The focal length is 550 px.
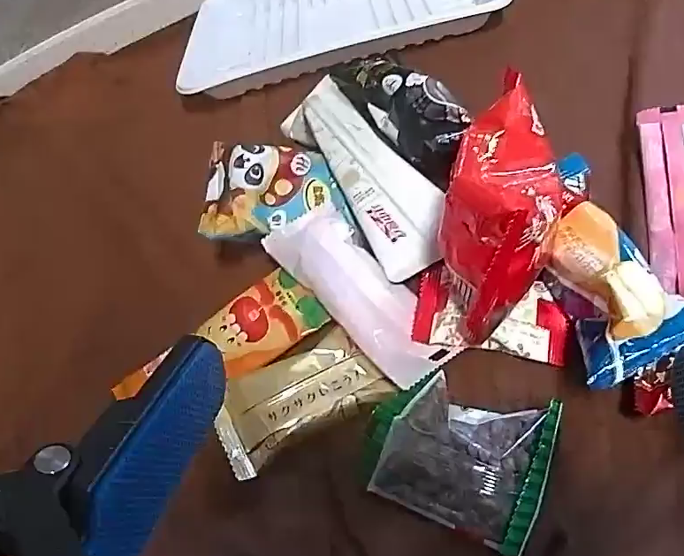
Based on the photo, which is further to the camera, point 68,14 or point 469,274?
point 68,14

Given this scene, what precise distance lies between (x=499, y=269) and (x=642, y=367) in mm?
72

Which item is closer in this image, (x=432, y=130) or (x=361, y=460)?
(x=361, y=460)

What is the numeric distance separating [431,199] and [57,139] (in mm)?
437

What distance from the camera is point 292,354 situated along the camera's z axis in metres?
0.281

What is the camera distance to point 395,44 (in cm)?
41.9

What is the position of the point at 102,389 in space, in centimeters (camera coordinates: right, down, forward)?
(-15.0, 7.2, 31.7)

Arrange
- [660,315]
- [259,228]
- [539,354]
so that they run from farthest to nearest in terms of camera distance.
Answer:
[259,228], [539,354], [660,315]

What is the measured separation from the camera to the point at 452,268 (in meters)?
0.231

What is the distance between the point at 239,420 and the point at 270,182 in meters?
0.132

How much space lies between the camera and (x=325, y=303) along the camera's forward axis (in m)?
0.272

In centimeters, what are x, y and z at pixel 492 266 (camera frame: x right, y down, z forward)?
(5.7, -0.4, 20.5)

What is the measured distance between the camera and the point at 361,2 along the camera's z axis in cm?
49.8

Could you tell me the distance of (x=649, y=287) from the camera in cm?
19.8

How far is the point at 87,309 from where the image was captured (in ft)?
1.191

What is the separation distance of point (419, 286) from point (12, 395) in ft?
0.972

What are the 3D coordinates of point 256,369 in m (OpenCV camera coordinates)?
(-0.044, 0.047, 0.276)

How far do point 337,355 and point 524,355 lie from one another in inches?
3.41

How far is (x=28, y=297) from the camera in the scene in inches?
15.53

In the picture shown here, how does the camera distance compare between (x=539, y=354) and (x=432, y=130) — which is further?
(x=432, y=130)

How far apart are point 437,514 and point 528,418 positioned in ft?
0.187

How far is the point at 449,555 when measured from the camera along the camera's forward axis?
206mm

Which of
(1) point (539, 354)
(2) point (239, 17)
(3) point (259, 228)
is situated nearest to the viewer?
(1) point (539, 354)
